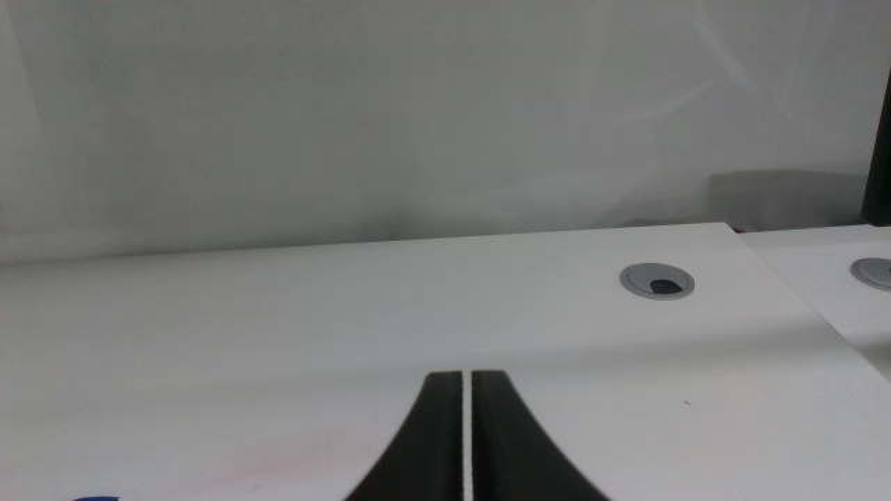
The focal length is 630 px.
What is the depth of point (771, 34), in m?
0.60
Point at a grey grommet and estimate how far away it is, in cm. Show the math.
Position in the image: (657, 280)
Edges: (621, 281), (694, 281)
Apparent span = 694 − 621 = 73 px
Physical span ≈ 6.0 cm
Distance from the camera = focal length × physical span / apparent span = 630 × 6.0 / 73 = 51.8 cm
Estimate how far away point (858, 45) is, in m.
0.62
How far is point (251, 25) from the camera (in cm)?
52.4
